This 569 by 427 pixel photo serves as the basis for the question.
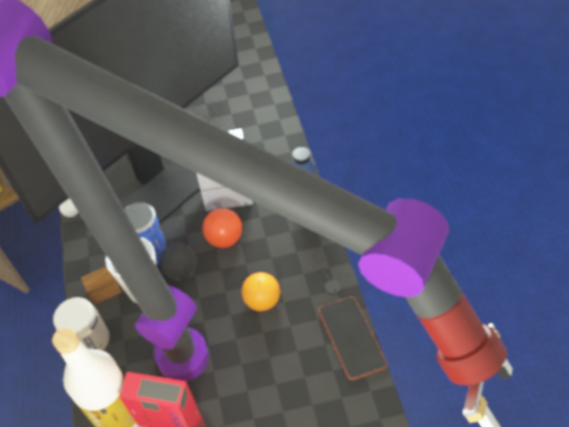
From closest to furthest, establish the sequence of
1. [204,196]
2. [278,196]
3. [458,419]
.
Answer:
[278,196] → [204,196] → [458,419]

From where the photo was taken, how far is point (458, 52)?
2.739 metres

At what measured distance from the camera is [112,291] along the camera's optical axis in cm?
124.3

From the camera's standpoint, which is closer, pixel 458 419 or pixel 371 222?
pixel 371 222

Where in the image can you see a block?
(101,285)

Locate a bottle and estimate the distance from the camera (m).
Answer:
[95,387], 0.933 m

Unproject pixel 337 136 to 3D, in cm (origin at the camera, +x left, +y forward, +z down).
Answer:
(-18.9, 252.3, -27.7)

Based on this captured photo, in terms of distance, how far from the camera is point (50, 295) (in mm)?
2193

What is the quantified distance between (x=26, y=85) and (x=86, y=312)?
1.804 feet

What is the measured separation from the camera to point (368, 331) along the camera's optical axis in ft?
3.855

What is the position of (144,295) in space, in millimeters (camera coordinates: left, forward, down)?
(196, 960, 115)

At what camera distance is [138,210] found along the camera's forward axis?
3.972 feet

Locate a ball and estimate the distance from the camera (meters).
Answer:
(222, 227), 1.248 meters

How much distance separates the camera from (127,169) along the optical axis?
4.656 feet

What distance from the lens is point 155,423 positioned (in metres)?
1.017

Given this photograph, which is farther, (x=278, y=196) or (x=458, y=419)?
(x=458, y=419)

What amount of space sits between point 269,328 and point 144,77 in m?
0.490

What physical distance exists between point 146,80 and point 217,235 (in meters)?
0.304

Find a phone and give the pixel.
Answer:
(353,338)

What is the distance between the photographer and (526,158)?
240.9 centimetres

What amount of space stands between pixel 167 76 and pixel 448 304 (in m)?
0.756
